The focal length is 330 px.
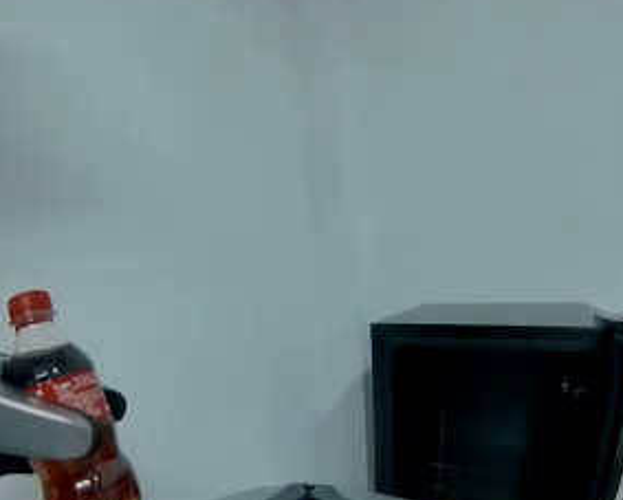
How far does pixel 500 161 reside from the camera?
73.0 cm

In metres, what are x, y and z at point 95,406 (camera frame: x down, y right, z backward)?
(0.087, -0.131, -0.163)

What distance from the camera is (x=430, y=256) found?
2.641 ft

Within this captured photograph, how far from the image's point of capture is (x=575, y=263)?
0.626 metres

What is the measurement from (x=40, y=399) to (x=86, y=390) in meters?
0.029

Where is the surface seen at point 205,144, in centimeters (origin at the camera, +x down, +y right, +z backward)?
(-24.2, -23.4, -74.3)

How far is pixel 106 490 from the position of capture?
15.2 cm

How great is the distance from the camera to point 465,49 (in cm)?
78.1

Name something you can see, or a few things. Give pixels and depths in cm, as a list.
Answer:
- bottle (95,485): 14.8 cm

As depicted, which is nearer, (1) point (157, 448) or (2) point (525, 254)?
(1) point (157, 448)

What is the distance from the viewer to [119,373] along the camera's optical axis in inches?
20.15

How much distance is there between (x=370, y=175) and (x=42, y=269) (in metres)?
0.766

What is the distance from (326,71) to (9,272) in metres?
0.943

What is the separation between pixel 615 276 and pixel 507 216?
0.275 m

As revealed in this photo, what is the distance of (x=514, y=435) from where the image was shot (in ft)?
2.058

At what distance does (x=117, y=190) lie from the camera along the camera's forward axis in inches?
22.54

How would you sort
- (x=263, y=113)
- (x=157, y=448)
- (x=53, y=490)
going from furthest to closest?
1. (x=263, y=113)
2. (x=157, y=448)
3. (x=53, y=490)
